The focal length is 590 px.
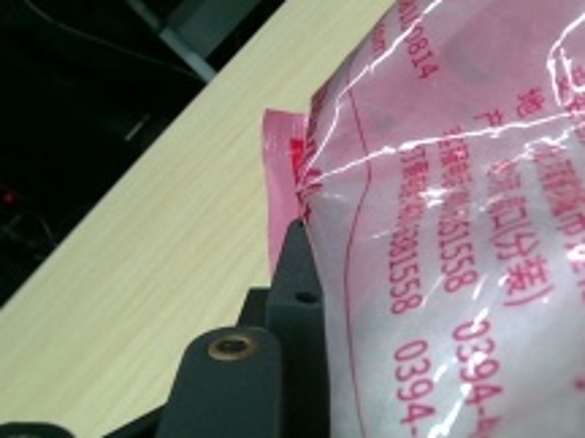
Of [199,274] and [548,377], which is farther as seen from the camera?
[199,274]

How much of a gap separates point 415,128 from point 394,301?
0.151 ft

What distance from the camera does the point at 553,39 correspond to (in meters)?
0.101

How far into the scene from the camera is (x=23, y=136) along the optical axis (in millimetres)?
1699

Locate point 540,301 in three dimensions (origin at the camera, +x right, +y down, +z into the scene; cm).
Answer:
(3.0, 1.0, 6.7)

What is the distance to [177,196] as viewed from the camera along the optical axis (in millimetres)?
439

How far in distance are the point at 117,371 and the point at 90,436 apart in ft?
0.126

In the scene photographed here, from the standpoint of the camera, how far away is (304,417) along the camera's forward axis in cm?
8.1

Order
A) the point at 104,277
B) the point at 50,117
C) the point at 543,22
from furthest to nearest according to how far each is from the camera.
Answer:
the point at 50,117
the point at 104,277
the point at 543,22

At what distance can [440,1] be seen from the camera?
0.370 ft

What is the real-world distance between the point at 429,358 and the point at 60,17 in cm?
188.5

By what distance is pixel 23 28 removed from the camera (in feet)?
5.900

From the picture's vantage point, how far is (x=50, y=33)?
1801 millimetres

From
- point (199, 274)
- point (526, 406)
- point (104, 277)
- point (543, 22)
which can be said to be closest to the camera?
point (526, 406)

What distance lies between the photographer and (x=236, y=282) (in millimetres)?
329

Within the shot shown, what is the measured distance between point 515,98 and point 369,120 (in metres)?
0.031

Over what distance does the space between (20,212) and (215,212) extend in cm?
169.9

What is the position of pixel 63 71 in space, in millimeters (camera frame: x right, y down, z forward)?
(-699, -454, 1962)

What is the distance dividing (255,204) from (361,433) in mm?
294

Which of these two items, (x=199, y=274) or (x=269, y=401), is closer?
(x=269, y=401)

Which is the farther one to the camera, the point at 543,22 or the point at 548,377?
the point at 543,22

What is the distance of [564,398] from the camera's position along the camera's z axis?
58 mm

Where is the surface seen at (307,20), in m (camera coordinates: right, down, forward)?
(0.013, -0.153, 0.467)
